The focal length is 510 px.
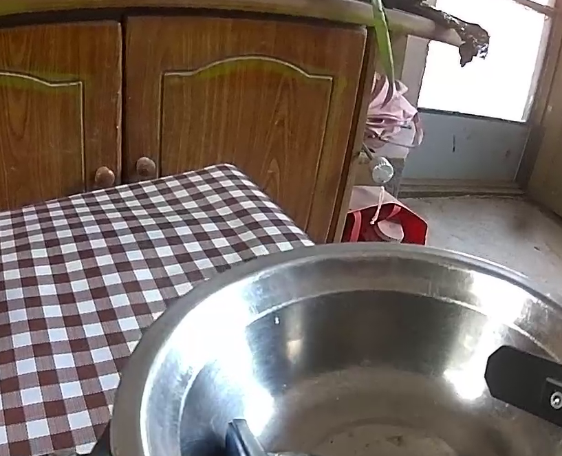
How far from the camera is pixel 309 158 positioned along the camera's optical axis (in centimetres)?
82.0

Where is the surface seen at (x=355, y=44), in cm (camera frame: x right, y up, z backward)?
(12.2, 28.2, -74.9)

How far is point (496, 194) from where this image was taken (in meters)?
2.071

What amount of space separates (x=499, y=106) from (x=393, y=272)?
2036mm

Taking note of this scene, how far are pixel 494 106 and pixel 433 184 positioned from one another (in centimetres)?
45.2

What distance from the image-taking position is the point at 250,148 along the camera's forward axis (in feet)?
2.506

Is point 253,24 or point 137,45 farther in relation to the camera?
point 253,24

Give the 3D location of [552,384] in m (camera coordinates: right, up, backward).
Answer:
(0.080, -0.040, -0.128)

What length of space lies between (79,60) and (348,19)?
1.256 feet

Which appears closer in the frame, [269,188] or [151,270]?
[151,270]

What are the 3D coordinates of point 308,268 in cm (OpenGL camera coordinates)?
(1.0, -1.4, -18.6)

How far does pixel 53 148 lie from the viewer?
2.059 ft

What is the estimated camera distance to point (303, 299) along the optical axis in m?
0.184

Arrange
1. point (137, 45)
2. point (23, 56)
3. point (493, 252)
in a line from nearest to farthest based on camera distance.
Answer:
1. point (23, 56)
2. point (137, 45)
3. point (493, 252)

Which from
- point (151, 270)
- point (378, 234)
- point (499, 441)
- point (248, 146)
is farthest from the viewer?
point (378, 234)

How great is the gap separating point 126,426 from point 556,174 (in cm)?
226.9

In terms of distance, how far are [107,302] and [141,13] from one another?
384 mm

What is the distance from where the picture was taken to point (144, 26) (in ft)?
1.991

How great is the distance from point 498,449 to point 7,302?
0.395 metres

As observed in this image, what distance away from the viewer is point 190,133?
710 millimetres

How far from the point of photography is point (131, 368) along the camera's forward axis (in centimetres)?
13.2

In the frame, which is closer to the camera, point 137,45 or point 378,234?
point 137,45

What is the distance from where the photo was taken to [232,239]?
0.538 m
